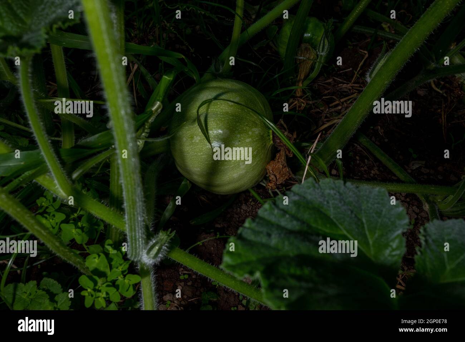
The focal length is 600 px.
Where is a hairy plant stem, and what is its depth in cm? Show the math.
Pixel: (175, 252)
Edge pixels: (38, 180), (261, 297)
Span in pixels = √((261 - 38)² + (297 - 180)²) = 252 px
Actual span ≈ 31.0 cm
Depth = focal length × actual span / span in pixels = 600 × 31.0 / 252 = 73.8 cm
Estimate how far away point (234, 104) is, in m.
0.889
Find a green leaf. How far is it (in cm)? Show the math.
Pixel: (304, 237)
Edge pixels: (223, 257), (403, 240)
Span in pixels = √((403 - 223)² + (257 - 240)²) = 181 px
Actual span ≈ 19.0 cm
Depth = focal length × actual span / span in pixels = 600 × 19.0 / 181 = 63.0 cm
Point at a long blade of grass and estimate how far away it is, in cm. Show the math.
Pixel: (128, 47)
Edge pixels: (49, 35), (195, 66)
Span in pixels = √((195 - 49)² + (66 - 35)²) = 149 px
Actual span ≈ 21.0 cm
Depth = focal length × actual span / span in pixels = 600 × 21.0 / 149 = 84.6 cm
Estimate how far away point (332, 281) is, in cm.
60.4
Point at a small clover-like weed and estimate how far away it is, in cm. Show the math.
Pixel: (107, 277)
Edge pixels: (102, 308), (112, 242)
Span in pixels = √((112 - 102)² + (308 - 242)²) = 67 px
Actual span ≈ 8.7 cm
Depth = focal length × actual span / span in pixels = 600 × 8.7 / 67 = 77.9 cm
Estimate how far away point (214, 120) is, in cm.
88.1
